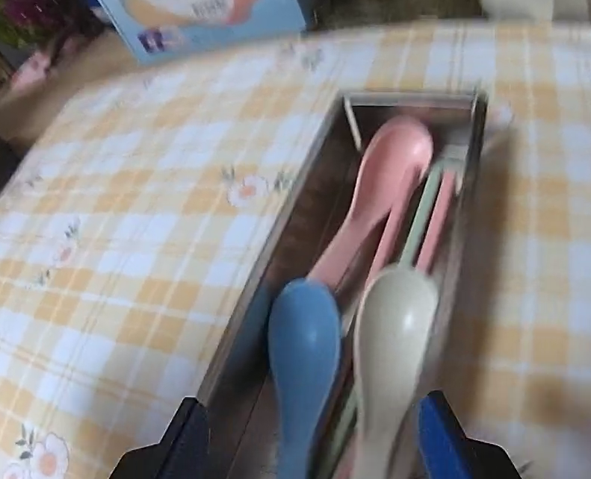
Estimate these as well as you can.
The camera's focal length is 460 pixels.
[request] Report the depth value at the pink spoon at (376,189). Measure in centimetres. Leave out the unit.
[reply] 26.4
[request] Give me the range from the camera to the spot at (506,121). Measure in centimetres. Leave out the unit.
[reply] 28.9
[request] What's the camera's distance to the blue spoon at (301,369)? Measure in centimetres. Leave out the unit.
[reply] 20.6
